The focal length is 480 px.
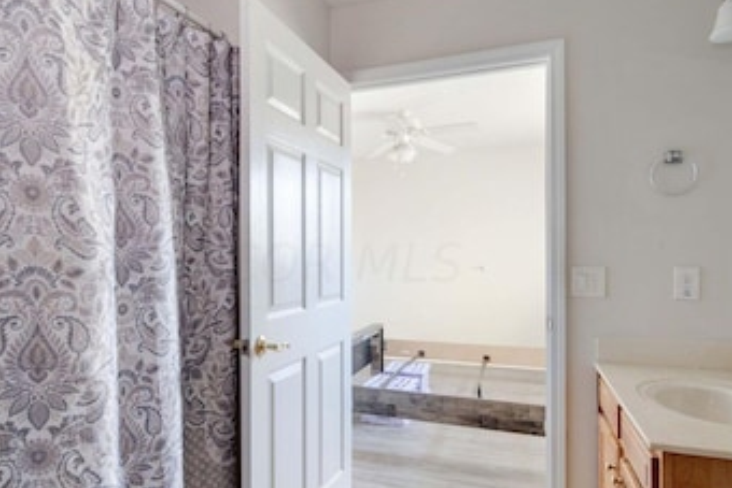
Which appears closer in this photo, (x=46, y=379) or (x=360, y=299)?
(x=46, y=379)

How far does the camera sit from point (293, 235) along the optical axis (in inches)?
67.8

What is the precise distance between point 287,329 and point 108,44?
39.5 inches

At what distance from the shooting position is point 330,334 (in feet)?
6.61

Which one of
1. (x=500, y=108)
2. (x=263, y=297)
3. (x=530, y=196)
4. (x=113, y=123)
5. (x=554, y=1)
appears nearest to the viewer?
(x=113, y=123)

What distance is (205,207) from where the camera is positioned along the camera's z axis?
149 centimetres

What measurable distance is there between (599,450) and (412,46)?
1891mm

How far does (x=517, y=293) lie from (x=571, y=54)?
334 centimetres

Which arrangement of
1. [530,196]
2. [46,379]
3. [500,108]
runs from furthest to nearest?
[530,196] > [500,108] > [46,379]

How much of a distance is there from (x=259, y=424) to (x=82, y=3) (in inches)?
48.3

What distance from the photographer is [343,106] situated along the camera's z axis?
7.13 feet

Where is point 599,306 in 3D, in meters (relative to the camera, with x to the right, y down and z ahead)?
(0.91, 0.26, 2.03)

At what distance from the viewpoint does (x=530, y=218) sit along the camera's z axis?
5.07 meters

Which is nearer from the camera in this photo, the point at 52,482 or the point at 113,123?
the point at 52,482

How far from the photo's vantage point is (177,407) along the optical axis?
4.14 ft

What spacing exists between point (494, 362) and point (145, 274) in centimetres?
445

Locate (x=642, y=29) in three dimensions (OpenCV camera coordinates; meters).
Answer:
(1.05, -0.83, 2.02)

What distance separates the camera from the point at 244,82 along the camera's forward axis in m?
1.44

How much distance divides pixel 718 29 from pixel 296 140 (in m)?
1.49

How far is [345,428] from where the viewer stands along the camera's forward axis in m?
2.21

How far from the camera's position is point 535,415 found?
3.26 meters

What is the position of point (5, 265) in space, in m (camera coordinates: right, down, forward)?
(-0.73, 0.04, 0.91)
